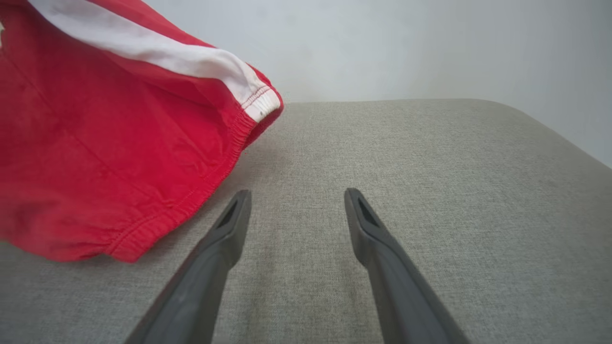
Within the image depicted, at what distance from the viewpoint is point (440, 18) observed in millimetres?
403

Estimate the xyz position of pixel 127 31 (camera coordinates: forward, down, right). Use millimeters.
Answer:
(145, -102, -115)

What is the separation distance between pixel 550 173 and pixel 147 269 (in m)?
0.33

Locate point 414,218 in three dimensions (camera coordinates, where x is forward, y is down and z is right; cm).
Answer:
(16.7, 2.0, 7.6)

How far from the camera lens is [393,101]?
13.24 inches

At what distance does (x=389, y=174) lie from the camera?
0.20m

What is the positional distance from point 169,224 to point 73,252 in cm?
6.3

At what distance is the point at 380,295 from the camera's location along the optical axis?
7.1cm

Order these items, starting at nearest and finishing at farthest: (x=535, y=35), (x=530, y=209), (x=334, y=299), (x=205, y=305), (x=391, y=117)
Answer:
1. (x=205, y=305)
2. (x=334, y=299)
3. (x=530, y=209)
4. (x=391, y=117)
5. (x=535, y=35)

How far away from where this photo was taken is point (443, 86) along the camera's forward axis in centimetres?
47.3

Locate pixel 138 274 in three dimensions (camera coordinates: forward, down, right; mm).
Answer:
(145, 52, -105)

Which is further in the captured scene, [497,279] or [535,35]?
[535,35]

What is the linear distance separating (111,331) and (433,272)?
18.3 centimetres

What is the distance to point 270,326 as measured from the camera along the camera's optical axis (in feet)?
0.40

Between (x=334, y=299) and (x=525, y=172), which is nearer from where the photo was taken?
(x=334, y=299)

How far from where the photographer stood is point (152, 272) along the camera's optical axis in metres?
0.15

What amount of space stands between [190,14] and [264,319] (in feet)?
1.72

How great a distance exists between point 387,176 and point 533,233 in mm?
105

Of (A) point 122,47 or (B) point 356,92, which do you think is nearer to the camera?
(A) point 122,47

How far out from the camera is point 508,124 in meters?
0.28

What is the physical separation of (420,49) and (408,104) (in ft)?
0.64

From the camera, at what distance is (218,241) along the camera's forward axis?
8.0 centimetres

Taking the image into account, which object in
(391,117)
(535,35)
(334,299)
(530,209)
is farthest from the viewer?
(535,35)
